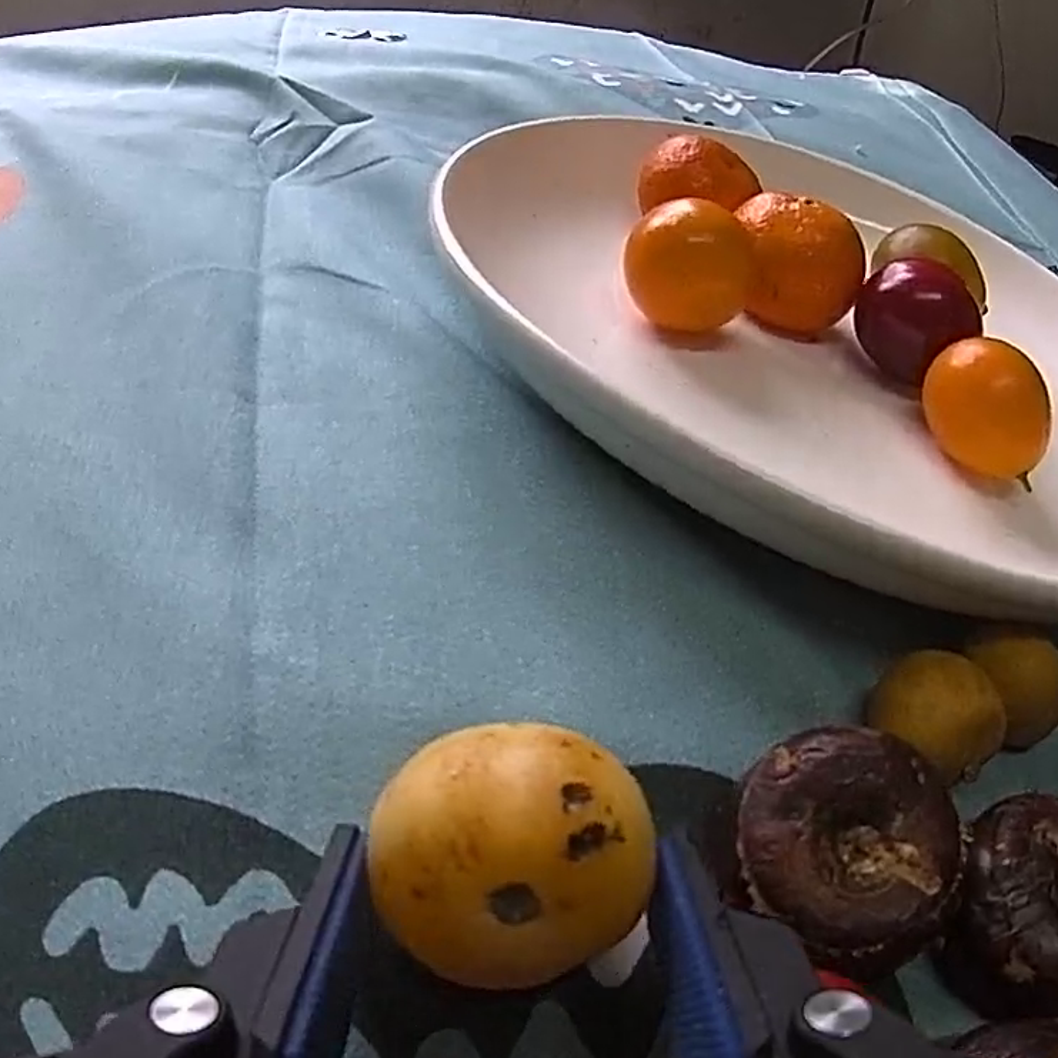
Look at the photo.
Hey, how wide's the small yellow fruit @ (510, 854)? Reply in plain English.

The estimated width of the small yellow fruit @ (510, 854) is 0.037 m.

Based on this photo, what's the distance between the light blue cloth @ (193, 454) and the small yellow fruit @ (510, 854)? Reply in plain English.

The distance separating the light blue cloth @ (193, 454) and the small yellow fruit @ (510, 854) is roughly 0.119 m.

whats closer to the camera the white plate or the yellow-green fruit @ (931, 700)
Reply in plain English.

For the white plate versus the yellow-green fruit @ (931, 700), closer to the camera is the yellow-green fruit.

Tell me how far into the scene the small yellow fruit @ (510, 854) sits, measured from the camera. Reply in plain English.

The range from the camera to the small yellow fruit @ (510, 854) is 0.103 m.

